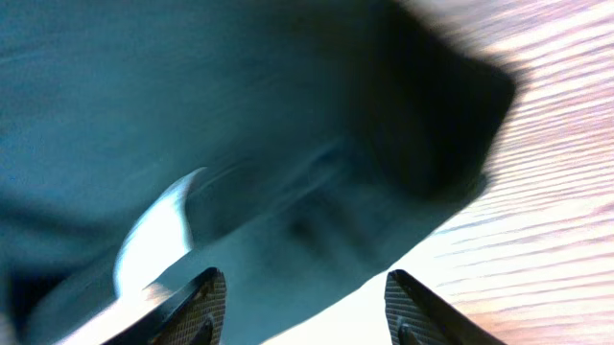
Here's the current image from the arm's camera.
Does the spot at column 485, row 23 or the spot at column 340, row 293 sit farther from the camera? spot at column 340, row 293
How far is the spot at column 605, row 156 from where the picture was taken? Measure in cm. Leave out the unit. 13.2
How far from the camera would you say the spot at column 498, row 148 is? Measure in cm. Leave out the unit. 13.8
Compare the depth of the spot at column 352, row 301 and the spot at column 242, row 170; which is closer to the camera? spot at column 242, row 170
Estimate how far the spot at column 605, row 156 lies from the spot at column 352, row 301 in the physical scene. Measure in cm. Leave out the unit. 15.0
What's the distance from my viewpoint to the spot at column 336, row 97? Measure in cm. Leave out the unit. 13.7
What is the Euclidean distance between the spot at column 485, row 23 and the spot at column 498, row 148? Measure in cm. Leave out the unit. 5.3
